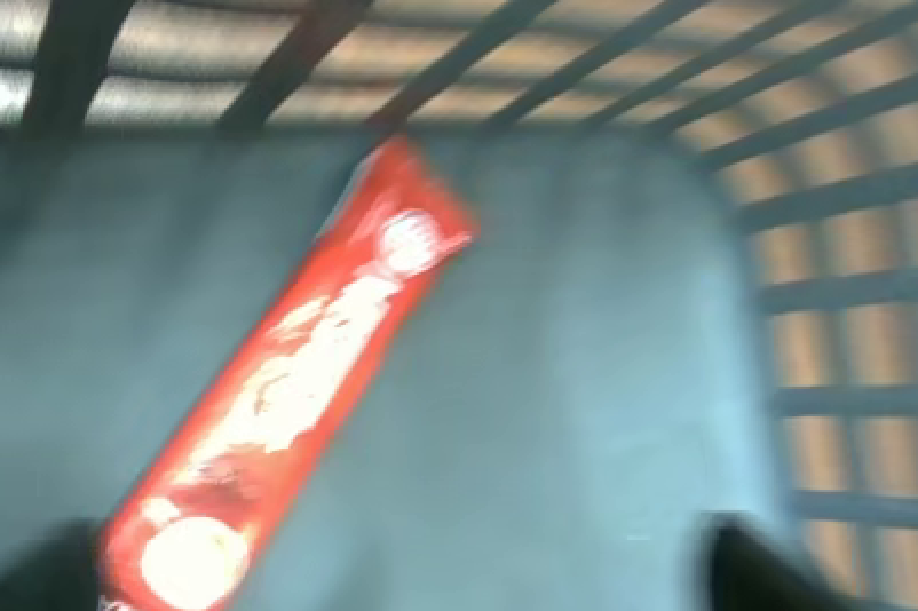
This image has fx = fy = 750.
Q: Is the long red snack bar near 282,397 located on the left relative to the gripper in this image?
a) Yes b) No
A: a)
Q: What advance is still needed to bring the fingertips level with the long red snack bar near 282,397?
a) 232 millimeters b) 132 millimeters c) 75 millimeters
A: c)
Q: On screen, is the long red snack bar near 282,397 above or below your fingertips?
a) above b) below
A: a)
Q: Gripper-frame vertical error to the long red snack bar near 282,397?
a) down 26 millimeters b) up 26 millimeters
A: a)
